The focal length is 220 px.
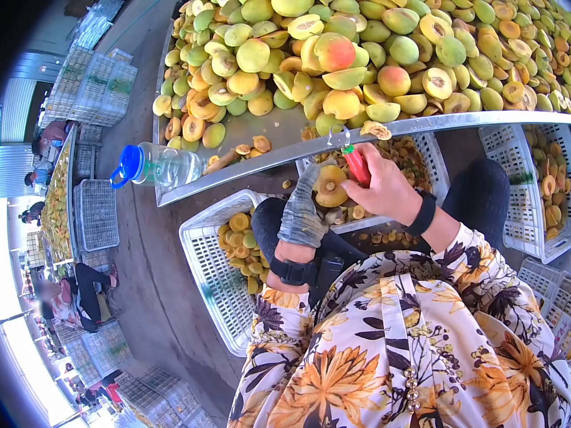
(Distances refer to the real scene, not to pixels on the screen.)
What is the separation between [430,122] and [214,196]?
92.6 centimetres

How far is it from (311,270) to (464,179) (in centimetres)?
37.2

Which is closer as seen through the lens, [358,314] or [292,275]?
[358,314]

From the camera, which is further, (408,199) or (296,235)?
(296,235)

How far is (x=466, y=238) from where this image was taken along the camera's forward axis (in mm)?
213

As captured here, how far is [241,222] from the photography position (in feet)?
2.778

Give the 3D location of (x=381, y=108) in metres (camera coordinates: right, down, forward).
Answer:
(0.148, -0.172, 0.299)

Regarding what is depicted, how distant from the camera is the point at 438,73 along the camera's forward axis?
25.5 cm

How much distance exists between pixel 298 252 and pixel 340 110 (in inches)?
9.51

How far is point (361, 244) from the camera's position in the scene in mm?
770

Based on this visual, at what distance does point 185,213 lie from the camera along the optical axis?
1.079 metres

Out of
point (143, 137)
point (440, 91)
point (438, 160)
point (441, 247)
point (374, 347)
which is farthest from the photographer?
point (143, 137)

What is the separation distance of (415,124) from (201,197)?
0.955 metres

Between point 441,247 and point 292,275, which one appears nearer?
point 441,247

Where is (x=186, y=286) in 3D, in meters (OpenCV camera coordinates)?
(-0.582, 0.405, 1.124)

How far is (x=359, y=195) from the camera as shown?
0.274m

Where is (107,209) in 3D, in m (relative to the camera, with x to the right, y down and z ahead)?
(-1.387, -0.049, 1.283)

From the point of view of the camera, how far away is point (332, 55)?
0.262 meters

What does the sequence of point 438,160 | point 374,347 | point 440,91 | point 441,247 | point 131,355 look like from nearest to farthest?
1. point 374,347
2. point 441,247
3. point 440,91
4. point 438,160
5. point 131,355

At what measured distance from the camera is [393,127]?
1.039ft

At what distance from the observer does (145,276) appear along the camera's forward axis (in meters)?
1.273

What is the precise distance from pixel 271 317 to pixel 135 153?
0.381 m

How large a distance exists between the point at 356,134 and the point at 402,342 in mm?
321
